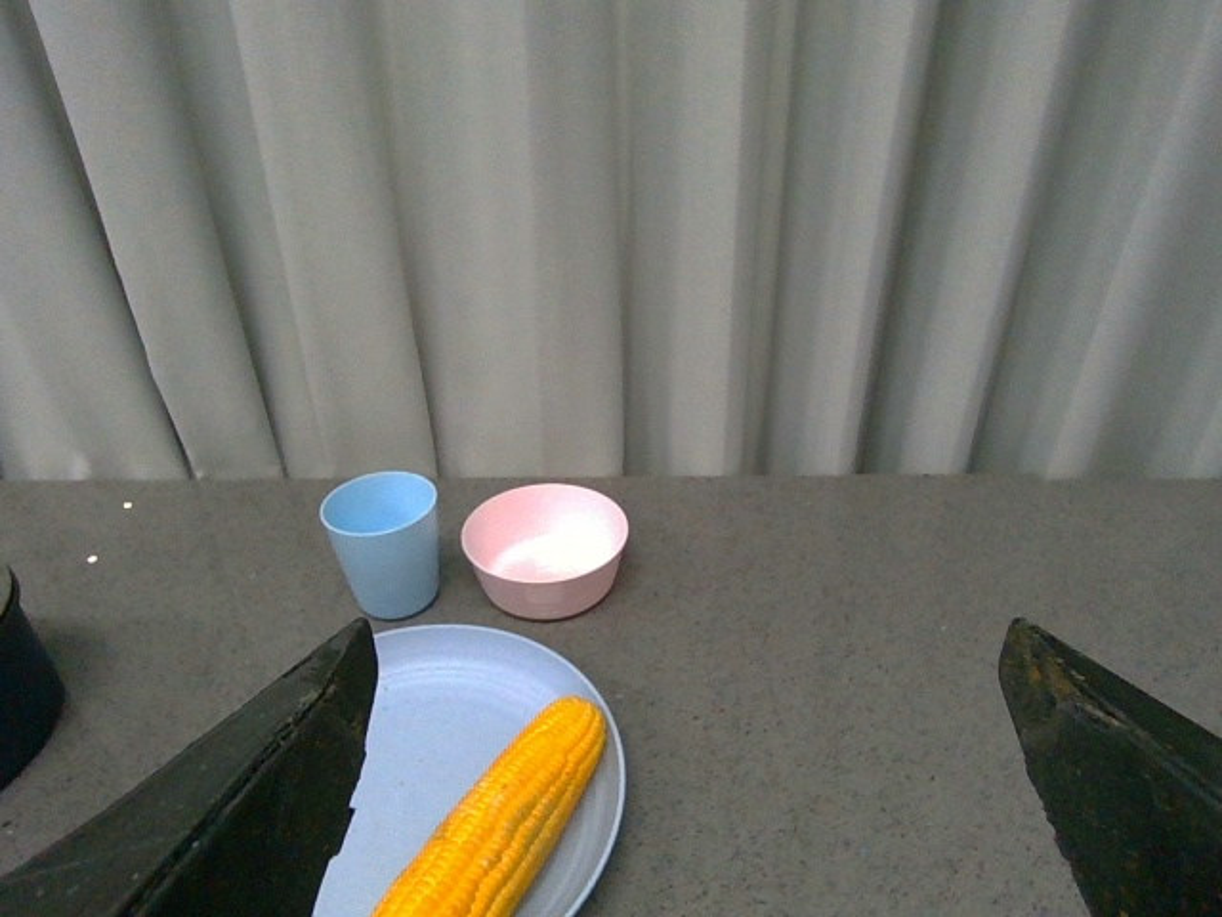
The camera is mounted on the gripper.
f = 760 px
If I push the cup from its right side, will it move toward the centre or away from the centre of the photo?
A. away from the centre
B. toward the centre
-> A
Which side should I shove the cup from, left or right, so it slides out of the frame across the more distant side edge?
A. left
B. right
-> A
